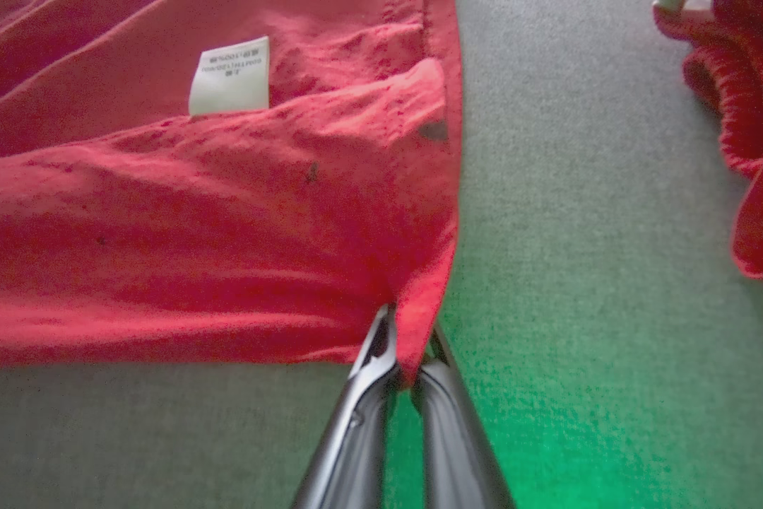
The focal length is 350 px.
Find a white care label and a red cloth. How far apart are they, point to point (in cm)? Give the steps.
White care label: pixel (234, 66), depth ~ 12.6 cm
Red cloth: pixel (168, 235), depth ~ 11.0 cm
Difference in the image plane ~ 6.4 cm
Depth difference = 12.6 - 11.0 = 1.6 cm
Straight-line distance = sqrt(difference in the image plane**2 + depth difference**2) = sqrt(6.4**2 + 1.6**2) = 6.6 cm
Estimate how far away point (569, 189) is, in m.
0.118
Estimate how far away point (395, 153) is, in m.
0.105
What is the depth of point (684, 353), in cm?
9.4
